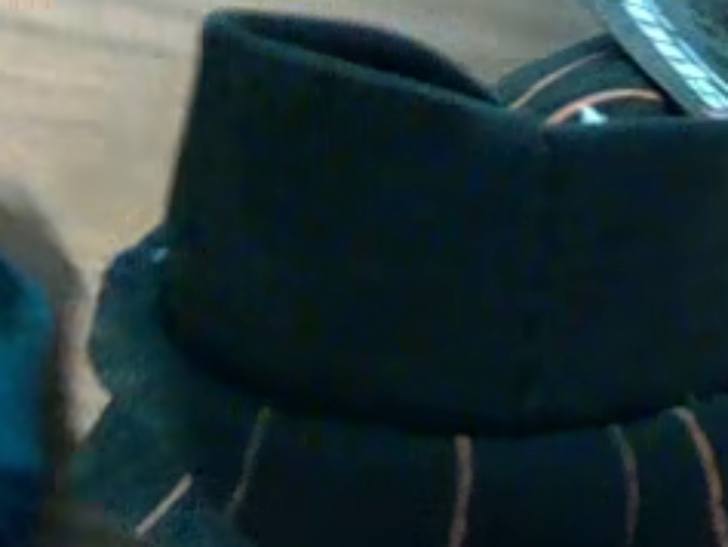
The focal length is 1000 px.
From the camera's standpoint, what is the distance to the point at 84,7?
0.283m

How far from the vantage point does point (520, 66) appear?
26.6 centimetres

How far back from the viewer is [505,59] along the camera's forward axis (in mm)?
267

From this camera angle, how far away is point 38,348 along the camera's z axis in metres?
0.250

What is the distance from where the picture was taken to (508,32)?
0.885 feet

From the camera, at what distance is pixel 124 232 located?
26.3 cm

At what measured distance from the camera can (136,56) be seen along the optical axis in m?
0.277

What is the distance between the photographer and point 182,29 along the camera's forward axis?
27.8 cm

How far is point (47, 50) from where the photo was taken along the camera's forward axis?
280 millimetres
